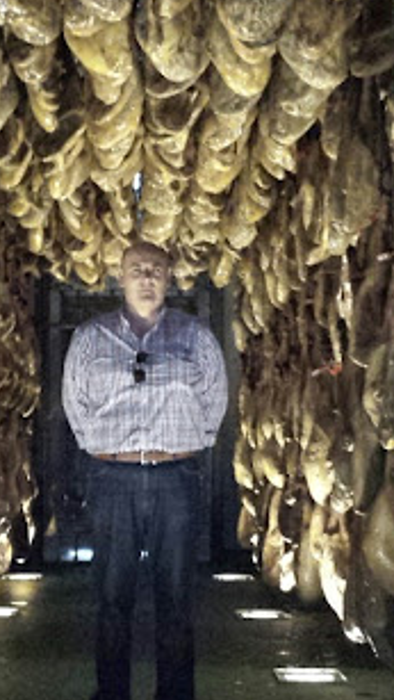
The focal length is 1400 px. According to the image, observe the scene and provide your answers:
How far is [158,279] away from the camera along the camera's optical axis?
488cm

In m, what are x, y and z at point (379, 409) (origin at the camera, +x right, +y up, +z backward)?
(0.73, -0.24, -5.67)

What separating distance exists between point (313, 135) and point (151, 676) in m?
2.88

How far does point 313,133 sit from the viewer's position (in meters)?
7.18

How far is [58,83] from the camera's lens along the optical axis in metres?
6.27

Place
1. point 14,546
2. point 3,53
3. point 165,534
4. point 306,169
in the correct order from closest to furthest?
point 165,534 → point 3,53 → point 306,169 → point 14,546

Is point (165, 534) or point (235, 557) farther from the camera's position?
point (235, 557)

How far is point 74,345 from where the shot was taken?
16.2ft

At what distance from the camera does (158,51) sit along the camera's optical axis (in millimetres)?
5255

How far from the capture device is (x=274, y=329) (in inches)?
390

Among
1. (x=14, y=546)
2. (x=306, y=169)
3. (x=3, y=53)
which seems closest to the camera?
(x=3, y=53)

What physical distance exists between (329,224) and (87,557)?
598 cm

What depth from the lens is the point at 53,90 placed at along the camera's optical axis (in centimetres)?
628

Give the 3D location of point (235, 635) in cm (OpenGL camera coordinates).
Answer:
(20, -145, -718)

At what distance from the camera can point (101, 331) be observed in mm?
4876

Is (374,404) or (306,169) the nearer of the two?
(374,404)

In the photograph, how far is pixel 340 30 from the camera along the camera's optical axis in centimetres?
503

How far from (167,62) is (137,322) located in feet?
3.74

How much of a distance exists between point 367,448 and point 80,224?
407 centimetres

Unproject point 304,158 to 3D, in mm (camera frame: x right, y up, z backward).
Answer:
(561, 1003, -7330)

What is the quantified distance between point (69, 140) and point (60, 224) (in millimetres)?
3385

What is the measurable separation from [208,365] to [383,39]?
136cm

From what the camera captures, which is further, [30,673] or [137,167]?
[137,167]
